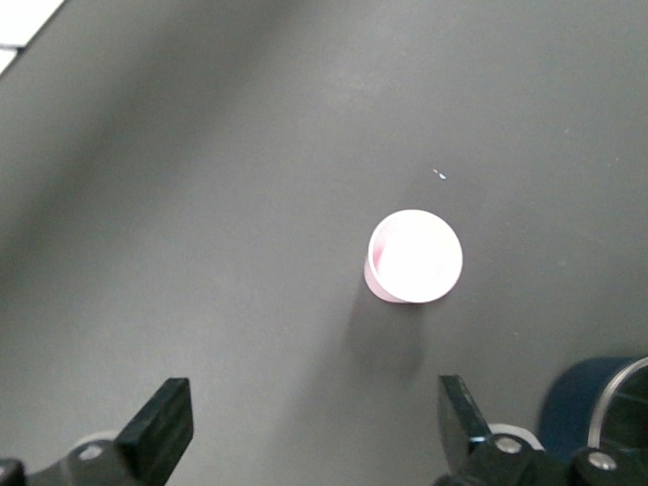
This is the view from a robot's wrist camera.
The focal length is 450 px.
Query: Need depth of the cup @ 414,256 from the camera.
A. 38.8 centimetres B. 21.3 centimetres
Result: A
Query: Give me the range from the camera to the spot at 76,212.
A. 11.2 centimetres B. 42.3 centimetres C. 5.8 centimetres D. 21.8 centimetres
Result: B
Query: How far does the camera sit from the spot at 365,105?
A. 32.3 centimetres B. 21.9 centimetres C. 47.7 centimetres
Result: C
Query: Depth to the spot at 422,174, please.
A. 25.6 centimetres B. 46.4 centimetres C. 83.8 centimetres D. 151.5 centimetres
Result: B
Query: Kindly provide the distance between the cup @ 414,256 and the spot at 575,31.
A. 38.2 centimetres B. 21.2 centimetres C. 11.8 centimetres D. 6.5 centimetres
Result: A
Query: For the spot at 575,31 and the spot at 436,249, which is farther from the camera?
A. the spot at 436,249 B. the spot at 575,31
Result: B
